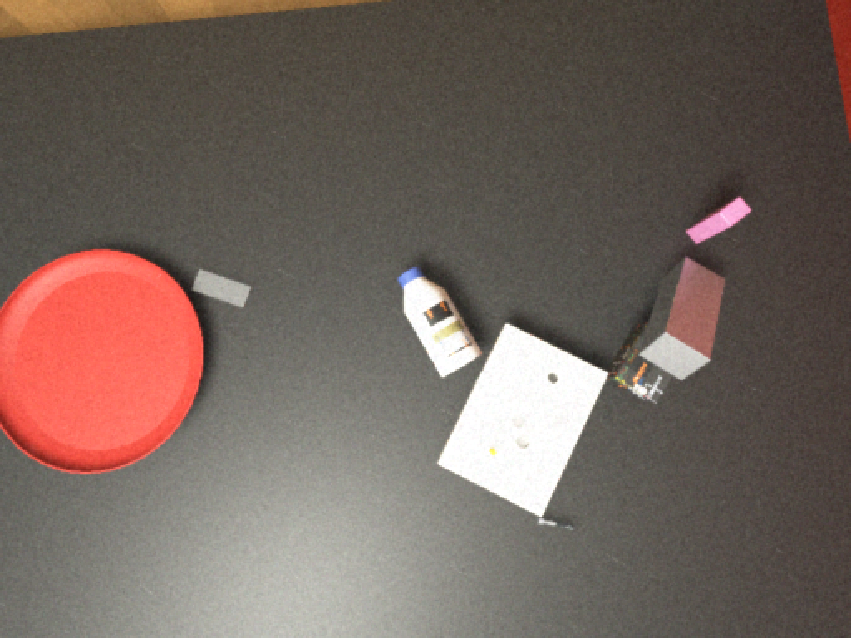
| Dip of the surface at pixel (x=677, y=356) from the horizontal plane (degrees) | 56 |
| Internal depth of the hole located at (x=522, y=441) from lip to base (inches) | 0.4 |
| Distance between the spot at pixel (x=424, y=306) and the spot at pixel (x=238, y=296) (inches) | 9.5 |
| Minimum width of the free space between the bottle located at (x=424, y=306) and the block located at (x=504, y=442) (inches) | 0.4 |
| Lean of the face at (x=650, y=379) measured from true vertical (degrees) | 90 |
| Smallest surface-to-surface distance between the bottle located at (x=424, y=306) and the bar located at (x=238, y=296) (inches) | 7.4 |
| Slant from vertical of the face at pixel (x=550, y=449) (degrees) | 90 |
